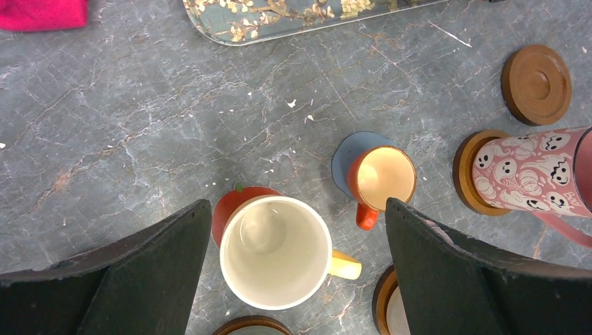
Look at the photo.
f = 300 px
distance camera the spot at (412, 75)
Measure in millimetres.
approximately 367 millimetres
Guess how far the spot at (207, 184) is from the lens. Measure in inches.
approximately 12.0 inches
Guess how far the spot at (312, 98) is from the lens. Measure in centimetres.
approximately 33.5 centimetres
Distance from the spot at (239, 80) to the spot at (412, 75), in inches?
approximately 8.2 inches
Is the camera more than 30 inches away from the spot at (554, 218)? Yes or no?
no
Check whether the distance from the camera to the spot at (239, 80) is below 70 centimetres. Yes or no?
yes
